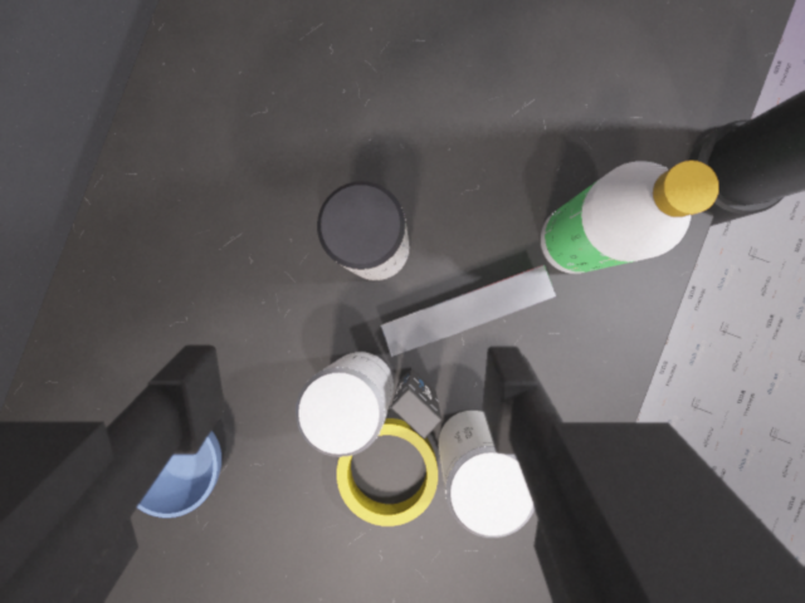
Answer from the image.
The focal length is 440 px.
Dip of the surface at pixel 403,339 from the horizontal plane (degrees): 0 degrees
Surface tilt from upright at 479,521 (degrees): 90 degrees
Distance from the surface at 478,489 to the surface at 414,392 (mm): 82 mm
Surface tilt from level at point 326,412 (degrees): 0 degrees
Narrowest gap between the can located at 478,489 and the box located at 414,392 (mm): 28 mm
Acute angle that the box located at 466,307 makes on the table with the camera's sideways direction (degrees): 20 degrees
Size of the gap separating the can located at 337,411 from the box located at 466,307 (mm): 14 mm
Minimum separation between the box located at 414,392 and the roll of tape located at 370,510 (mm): 23 mm
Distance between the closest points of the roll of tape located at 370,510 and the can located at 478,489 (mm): 5 mm
